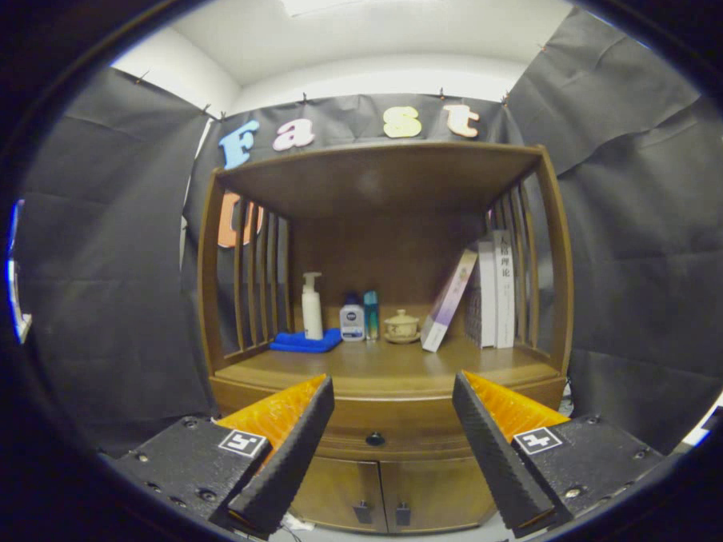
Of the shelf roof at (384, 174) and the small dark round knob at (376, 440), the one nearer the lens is the small dark round knob.
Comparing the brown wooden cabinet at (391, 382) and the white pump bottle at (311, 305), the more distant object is the white pump bottle.
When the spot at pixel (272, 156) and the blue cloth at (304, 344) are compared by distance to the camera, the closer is the blue cloth at (304, 344).
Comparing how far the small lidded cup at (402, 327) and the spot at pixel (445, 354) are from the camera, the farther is the small lidded cup at (402, 327).
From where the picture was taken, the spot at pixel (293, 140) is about 117.5 centimetres away.
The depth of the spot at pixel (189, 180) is 114.3 centimetres.
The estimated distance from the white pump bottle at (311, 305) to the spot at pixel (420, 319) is 27.1 centimetres.
